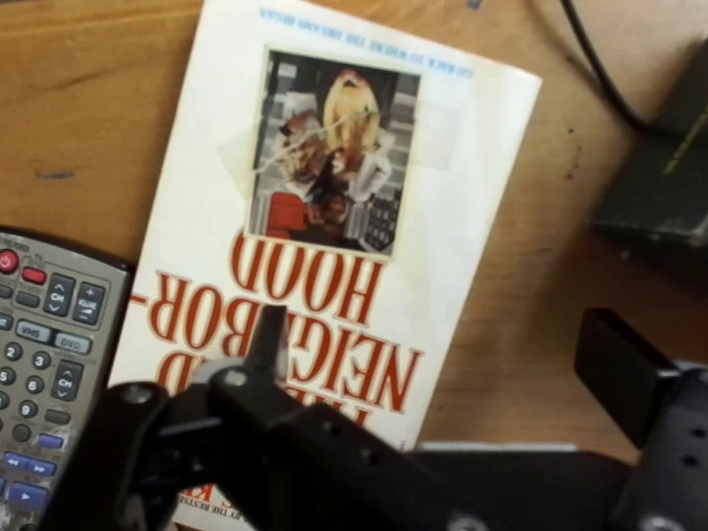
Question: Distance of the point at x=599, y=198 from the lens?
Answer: Along the camera's viewing axis, the point at x=599, y=198 is 7.4 inches out.

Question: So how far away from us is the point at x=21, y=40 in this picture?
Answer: In camera coordinates, the point at x=21, y=40 has a depth of 7.3 inches.

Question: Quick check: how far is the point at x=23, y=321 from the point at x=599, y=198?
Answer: The direct distance between the point at x=23, y=321 and the point at x=599, y=198 works out to 8.0 inches.

